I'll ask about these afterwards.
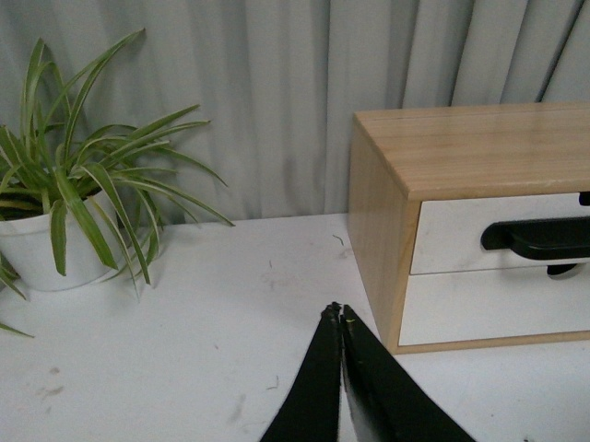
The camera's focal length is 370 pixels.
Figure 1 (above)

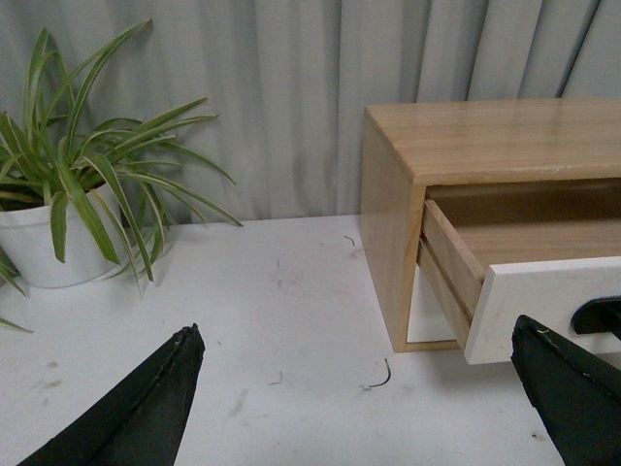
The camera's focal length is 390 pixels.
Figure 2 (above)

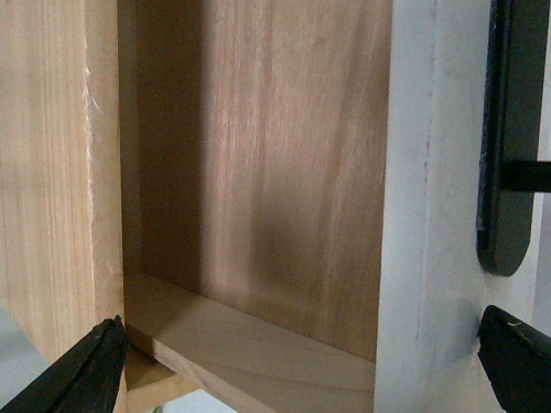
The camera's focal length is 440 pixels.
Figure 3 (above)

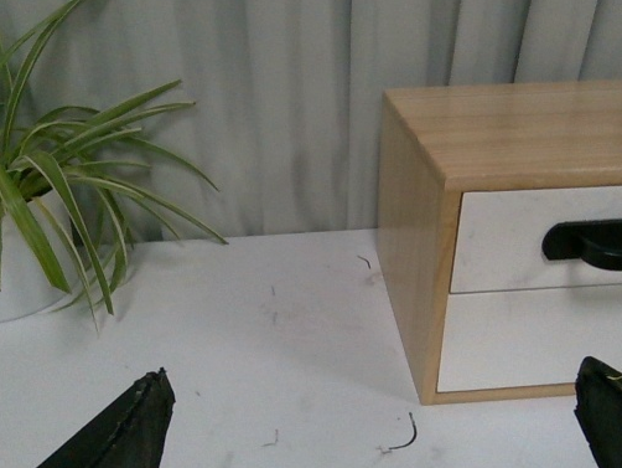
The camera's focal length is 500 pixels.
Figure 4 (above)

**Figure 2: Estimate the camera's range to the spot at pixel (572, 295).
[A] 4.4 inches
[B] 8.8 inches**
B

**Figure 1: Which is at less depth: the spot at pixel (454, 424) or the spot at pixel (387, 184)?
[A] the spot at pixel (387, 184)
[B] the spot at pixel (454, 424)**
B

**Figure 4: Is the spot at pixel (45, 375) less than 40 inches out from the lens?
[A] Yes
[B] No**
A

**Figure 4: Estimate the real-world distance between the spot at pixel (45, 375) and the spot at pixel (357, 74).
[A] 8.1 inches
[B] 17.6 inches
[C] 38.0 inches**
B

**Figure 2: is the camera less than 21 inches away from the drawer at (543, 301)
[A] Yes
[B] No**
A

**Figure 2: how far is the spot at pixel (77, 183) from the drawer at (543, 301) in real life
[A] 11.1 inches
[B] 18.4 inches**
B

